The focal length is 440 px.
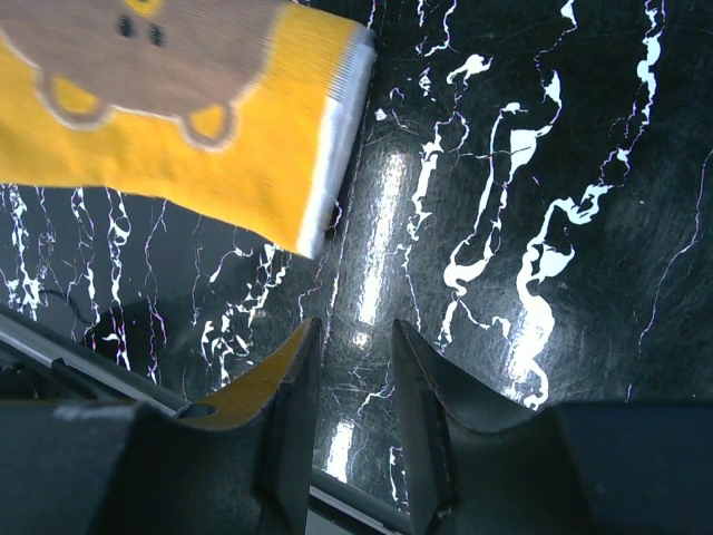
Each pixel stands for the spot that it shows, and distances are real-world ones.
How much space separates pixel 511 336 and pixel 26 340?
50.1 cm

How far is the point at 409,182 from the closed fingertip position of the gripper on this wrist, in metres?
0.127

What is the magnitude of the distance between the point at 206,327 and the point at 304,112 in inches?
7.57

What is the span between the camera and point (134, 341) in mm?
389

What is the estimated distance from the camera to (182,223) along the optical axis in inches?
13.05

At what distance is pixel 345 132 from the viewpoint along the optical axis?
241 mm

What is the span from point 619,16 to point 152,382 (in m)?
0.422

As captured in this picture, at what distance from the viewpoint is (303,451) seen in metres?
0.102

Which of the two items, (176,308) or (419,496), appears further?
(176,308)

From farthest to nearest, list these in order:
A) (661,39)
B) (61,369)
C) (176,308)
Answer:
1. (61,369)
2. (176,308)
3. (661,39)

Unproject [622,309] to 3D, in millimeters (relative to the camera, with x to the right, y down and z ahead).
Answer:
(132, 19, 219)

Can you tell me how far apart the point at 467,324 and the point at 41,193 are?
396 millimetres

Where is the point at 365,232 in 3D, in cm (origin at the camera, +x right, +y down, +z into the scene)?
(0.3, -2.4, 26.9)

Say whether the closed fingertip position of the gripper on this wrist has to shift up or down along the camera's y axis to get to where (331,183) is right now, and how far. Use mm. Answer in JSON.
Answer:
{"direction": "up", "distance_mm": 71}

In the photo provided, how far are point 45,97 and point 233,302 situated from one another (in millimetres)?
178

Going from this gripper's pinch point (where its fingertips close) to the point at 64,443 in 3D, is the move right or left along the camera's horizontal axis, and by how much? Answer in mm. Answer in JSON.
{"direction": "left", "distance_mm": 21}

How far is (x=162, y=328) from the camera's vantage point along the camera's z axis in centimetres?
36.9

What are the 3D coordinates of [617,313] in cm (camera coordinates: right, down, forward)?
(13.1, 2.1, 22.0)

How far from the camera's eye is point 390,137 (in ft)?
0.817

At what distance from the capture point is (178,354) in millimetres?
367

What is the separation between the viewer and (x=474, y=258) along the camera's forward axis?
0.802 ft

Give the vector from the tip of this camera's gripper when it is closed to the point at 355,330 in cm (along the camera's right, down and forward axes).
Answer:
(-0.2, 1.9, 13.8)

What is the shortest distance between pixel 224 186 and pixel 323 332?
0.115 metres

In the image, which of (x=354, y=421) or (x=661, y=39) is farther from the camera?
(x=354, y=421)

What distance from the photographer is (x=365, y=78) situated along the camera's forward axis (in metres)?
0.233

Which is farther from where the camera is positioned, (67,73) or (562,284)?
(67,73)

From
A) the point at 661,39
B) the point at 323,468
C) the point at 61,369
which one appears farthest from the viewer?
the point at 61,369
